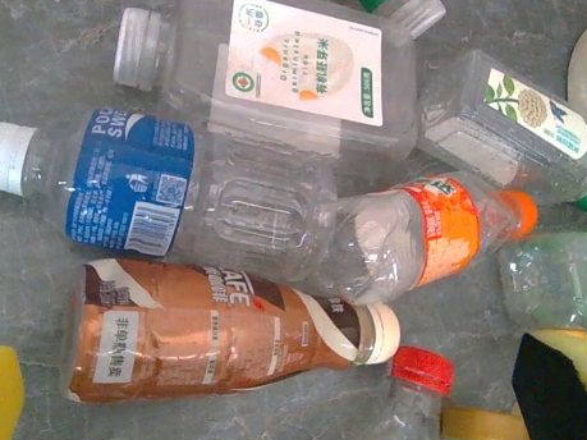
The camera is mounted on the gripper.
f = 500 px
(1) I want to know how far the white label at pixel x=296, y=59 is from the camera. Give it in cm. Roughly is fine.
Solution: About 26 centimetres from the camera.
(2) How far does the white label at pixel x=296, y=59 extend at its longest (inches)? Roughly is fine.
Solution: Best guess, 3 inches.
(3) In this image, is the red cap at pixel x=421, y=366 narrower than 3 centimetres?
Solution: Yes
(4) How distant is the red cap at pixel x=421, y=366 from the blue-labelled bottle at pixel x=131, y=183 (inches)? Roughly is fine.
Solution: Around 7 inches, point to point.
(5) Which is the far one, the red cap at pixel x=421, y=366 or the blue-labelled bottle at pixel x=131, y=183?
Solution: The red cap, by depth.
